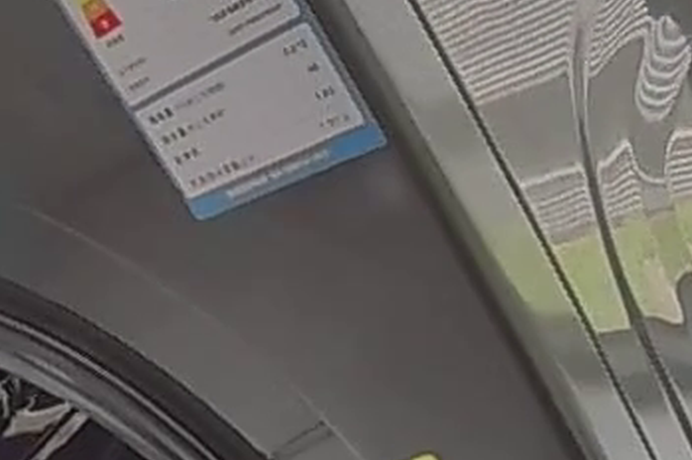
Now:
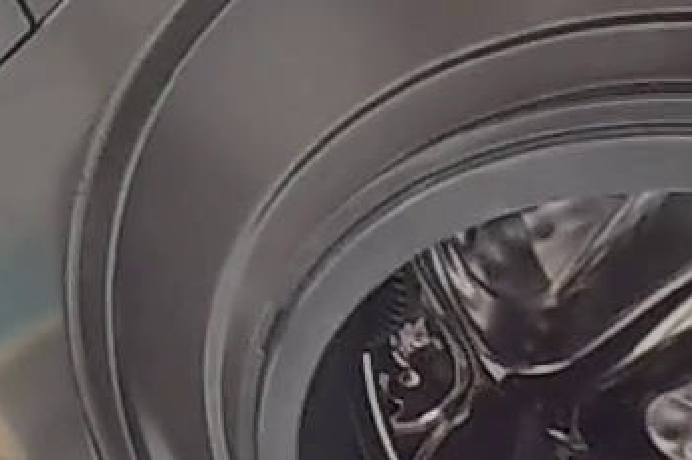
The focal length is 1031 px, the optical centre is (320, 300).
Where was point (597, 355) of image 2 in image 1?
hidden
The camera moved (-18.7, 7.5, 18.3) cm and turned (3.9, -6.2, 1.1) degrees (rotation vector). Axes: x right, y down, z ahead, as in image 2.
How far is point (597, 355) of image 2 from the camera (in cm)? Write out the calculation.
In image 1: hidden, so can't triangulate
Depth ≈ 63.0 cm
